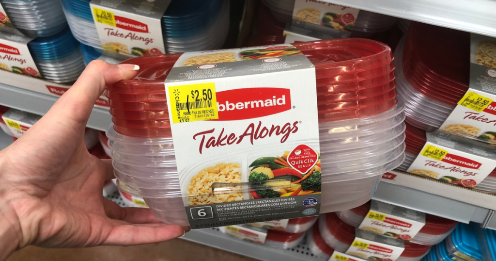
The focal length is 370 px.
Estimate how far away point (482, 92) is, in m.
0.304
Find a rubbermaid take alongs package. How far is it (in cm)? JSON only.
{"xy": [245, 134], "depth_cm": 27.4}
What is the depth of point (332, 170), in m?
0.303
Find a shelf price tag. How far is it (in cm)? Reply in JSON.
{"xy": [193, 102], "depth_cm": 26.6}
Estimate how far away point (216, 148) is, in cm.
27.6
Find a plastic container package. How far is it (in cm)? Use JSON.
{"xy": [341, 131], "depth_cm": 29.4}
